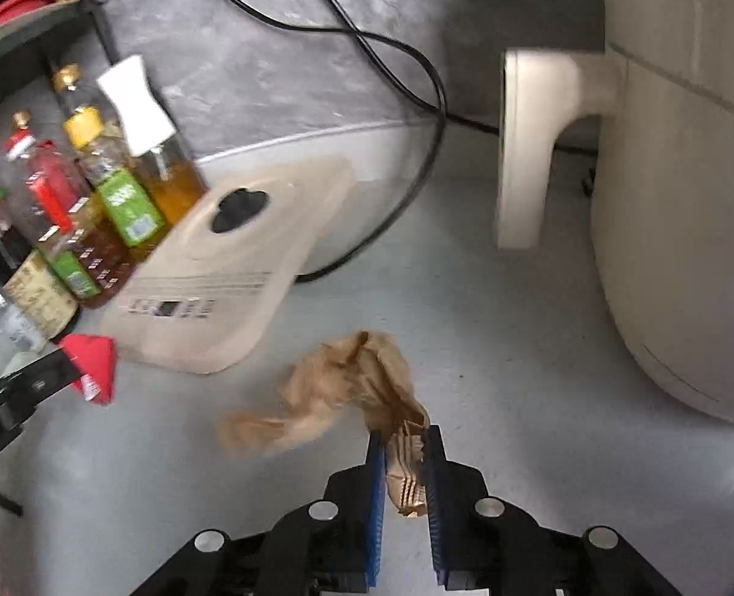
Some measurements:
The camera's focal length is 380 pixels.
<question>Farther one, the spot at column 156, row 133 or the spot at column 666, row 445?</question>
<answer>The spot at column 156, row 133.</answer>
<question>What's the spatial distance between the spot at column 594, row 439 and the spot at column 355, row 393?</question>
<answer>~10.6 cm.</answer>
<question>Which one's nearer, the spot at column 594, row 439 or the spot at column 688, row 345?</question>
<answer>The spot at column 688, row 345.</answer>
<question>If I drew a straight line from the spot at column 688, row 345 to the spot at column 647, row 257, how long would it be?</question>
<answer>~4.0 cm.</answer>
<question>In this picture, how far from the camera is the spot at column 647, row 257?</question>
<answer>~11.9 cm.</answer>
<question>I'd like the distance from the camera to the spot at column 355, row 393.</question>
<answer>~13.9 cm.</answer>
<question>How far is the spot at column 666, row 445 located from the spot at column 697, row 426?</question>
<answer>~2.3 cm.</answer>
<question>How far does the spot at column 697, row 426 lie from the point of view of this shot?</question>
<answer>~11.6 cm.</answer>
